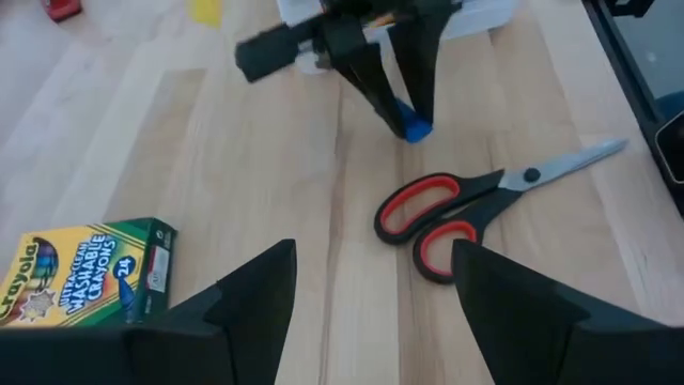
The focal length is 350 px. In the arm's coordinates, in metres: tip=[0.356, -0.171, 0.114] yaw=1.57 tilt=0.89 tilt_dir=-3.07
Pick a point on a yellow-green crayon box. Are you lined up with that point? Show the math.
Yellow-green crayon box: at (89, 276)
Where the gripper would land if it went straight down: (378, 327)
Offset right in the image ~ -0.187 m
Offset up in the image ~ 0.030 m
Image right, in the arm's axes = (cos(yaw), sin(yaw)) = (cos(1.57), sin(1.57)) = (0.001, 1.000)
Image up, in the arm's axes = (-sin(yaw), cos(yaw)) = (-1.000, 0.001)
Move = offset right * image right + offset up * image up = -0.187 * (0.001, 1.000) + 0.030 * (-1.000, 0.001) = (-0.030, -0.187) m
New position = tip + move = (0.356, -0.171) + (-0.030, -0.187) = (0.326, -0.358) m
Distance to move = sqrt((-0.030)**2 + (-0.187)**2) = 0.189 m
Lined up (within 0.02 m)? 0.189 >= 0.02, so no
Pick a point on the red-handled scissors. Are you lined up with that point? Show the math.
Red-handled scissors: at (495, 188)
Where the gripper would land if it went straight down: (378, 327)
Offset right in the image ~ 0.086 m
Offset up in the image ~ 0.088 m
Image right, in the arm's axes = (cos(yaw), sin(yaw)) = (cos(1.57), sin(1.57)) = (0.001, 1.000)
Image up, in the arm's axes = (-sin(yaw), cos(yaw)) = (-1.000, 0.001)
Move = offset right * image right + offset up * image up = 0.086 * (0.001, 1.000) + 0.088 * (-1.000, 0.001) = (-0.088, 0.086) m
New position = tip + move = (0.356, -0.171) + (-0.088, 0.086) = (0.268, -0.085) m
Distance to move = sqrt((-0.088)**2 + 0.086**2) = 0.123 m
Lined up (within 0.02 m)? 0.123 >= 0.02, so no
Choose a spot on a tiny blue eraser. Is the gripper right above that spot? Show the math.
Tiny blue eraser: at (419, 127)
Where the gripper would land if it went straight down: (378, 327)
Offset right in the image ~ 0.035 m
Offset up in the image ~ 0.125 m
Image right, in the arm's axes = (cos(yaw), sin(yaw)) = (cos(1.57), sin(1.57)) = (0.001, 1.000)
Image up, in the arm's axes = (-sin(yaw), cos(yaw)) = (-1.000, 0.001)
Move = offset right * image right + offset up * image up = 0.035 * (0.001, 1.000) + 0.125 * (-1.000, 0.001) = (-0.125, 0.035) m
New position = tip + move = (0.356, -0.171) + (-0.125, 0.035) = (0.231, -0.136) m
Distance to move = sqrt((-0.125)**2 + 0.035**2) = 0.130 m
Lined up (within 0.02 m)? 0.130 >= 0.02, so no
